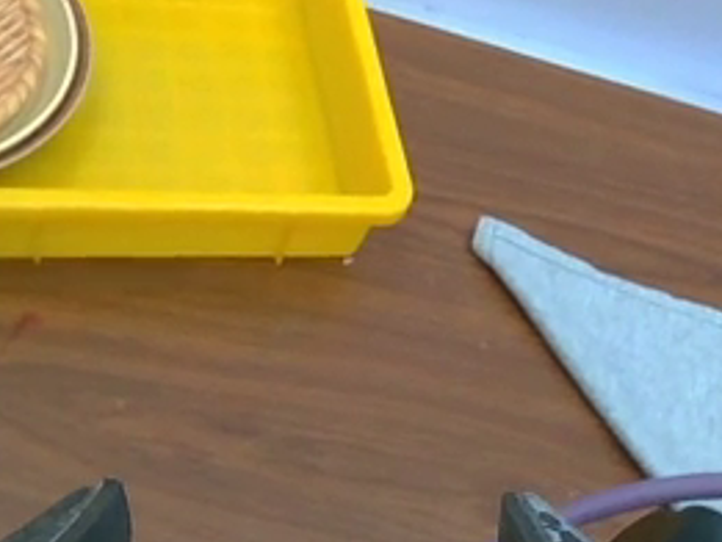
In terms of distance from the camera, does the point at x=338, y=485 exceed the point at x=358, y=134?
no
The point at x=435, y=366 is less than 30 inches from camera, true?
yes
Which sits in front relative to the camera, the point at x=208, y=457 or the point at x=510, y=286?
the point at x=208, y=457
